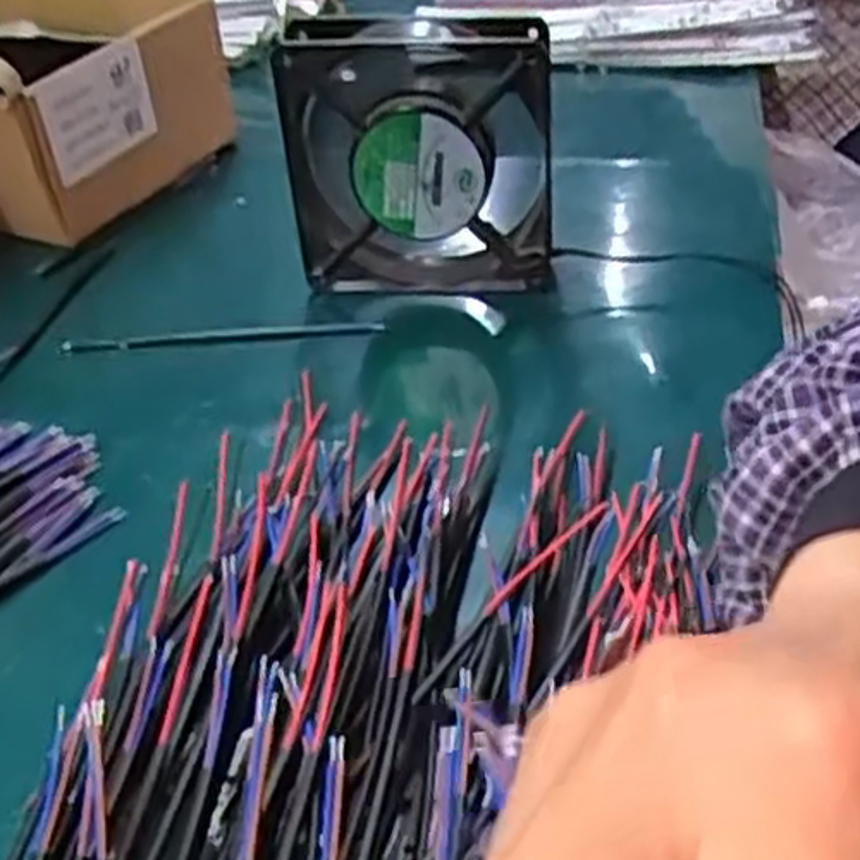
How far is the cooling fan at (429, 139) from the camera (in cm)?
54.6
